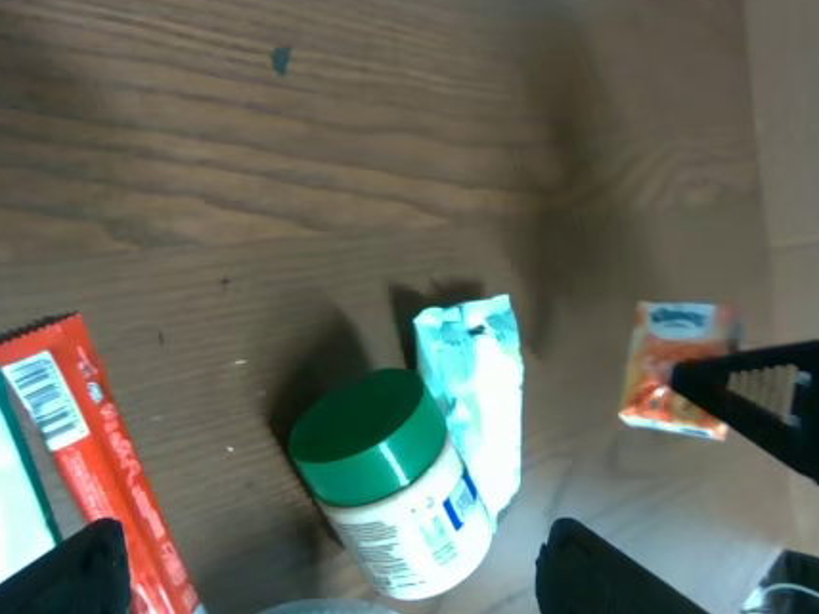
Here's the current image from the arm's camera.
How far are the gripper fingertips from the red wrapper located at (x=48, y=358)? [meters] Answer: 0.155
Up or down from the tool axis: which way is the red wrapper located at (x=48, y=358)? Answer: down
